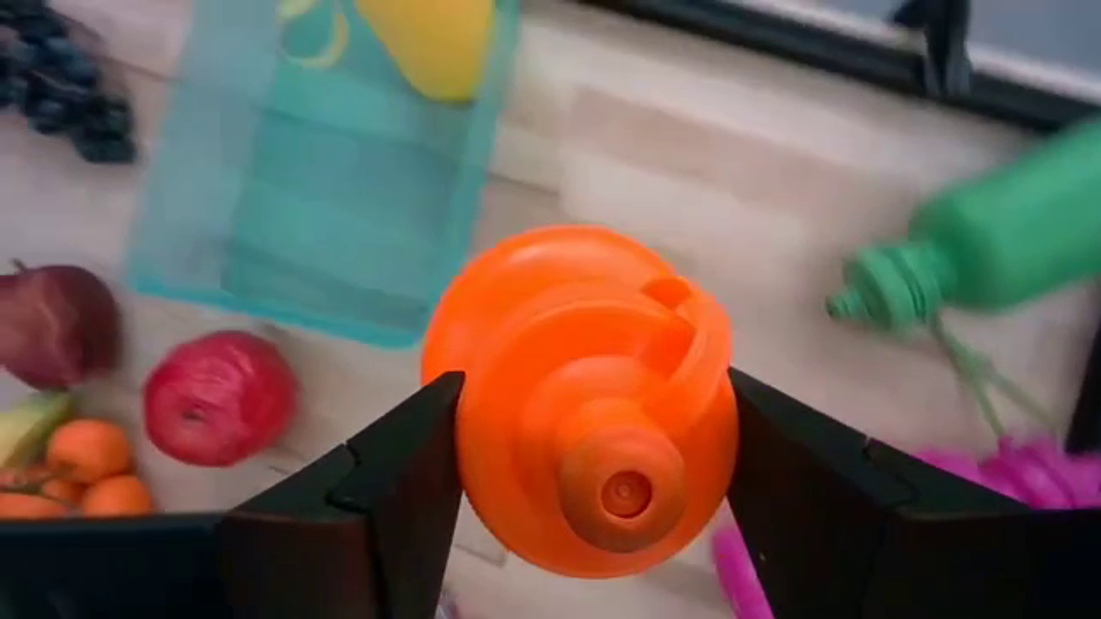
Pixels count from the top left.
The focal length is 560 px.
Tell me the coordinates of the green bottle in the camera's frame of reference, where the axes are x right, y down, z forward, in metres.

(0.218, -0.038, 0.273)

